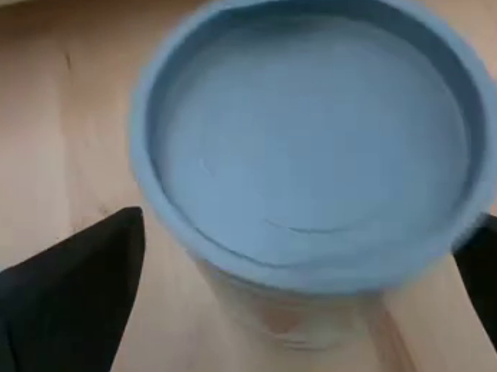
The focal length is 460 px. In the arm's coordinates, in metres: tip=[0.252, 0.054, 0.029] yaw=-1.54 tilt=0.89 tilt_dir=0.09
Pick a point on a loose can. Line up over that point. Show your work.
Loose can: at (315, 156)
Spot straight below the gripper: (308, 222)
Error right in the picture ≈ 0.001 m
Error up in the picture ≈ 0.001 m
Picture right, in the arm's axes = (cos(yaw), sin(yaw)) = (cos(-1.54), sin(-1.54)) = (0.031, -1.000)
Picture up, in the arm's axes = (-sin(yaw), cos(yaw)) = (1.000, 0.031)
Move = error right × picture right + error up × picture up = 0.001 × (0.031, -1.000) + 0.001 × (1.000, 0.031) = (0.001, -0.001) m
Target = tip + move = (0.252, 0.054) + (0.001, -0.001) = (0.253, 0.053) m
Distance to move = √(0.001² + (-0.001)²) = 0.001 m
Lined up to begin with (within 0.02 m)? 0.001 < 0.02, so yes
